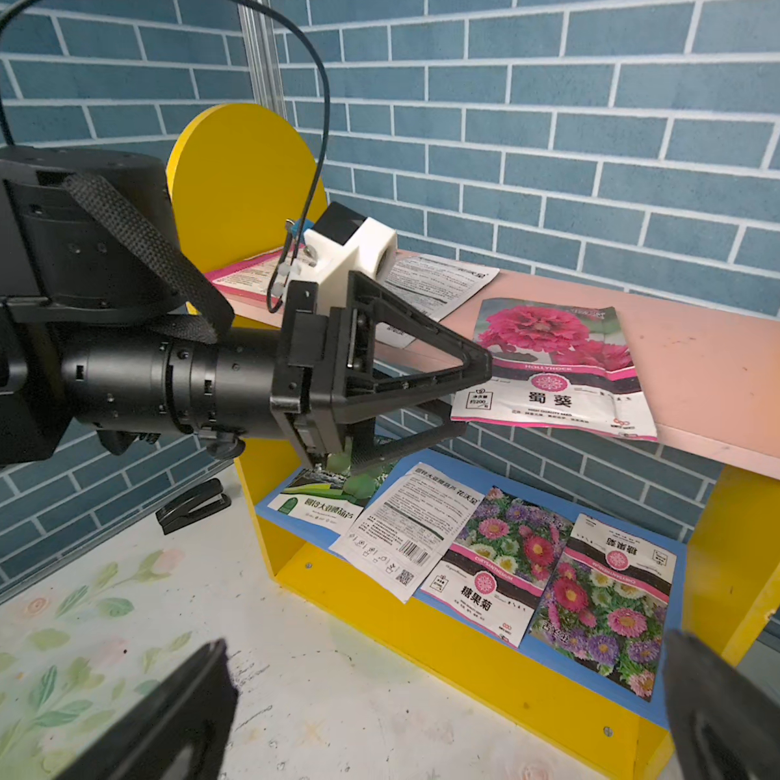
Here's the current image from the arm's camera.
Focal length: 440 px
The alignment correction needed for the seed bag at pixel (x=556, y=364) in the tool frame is 8.0 cm right and 2.4 cm down.
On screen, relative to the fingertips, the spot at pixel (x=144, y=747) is lower.
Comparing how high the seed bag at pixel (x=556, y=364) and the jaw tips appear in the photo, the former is higher.
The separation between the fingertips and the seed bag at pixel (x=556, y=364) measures 23.4 cm.
